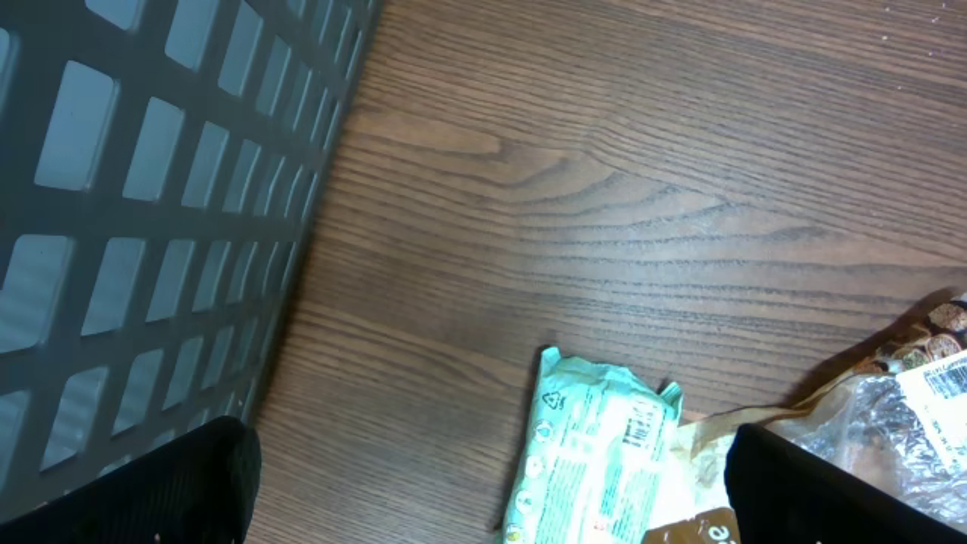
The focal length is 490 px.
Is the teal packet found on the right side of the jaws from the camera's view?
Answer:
yes
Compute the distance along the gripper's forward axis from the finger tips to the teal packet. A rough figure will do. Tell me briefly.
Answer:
The approach-axis offset between the TCP and the teal packet is 13 cm.
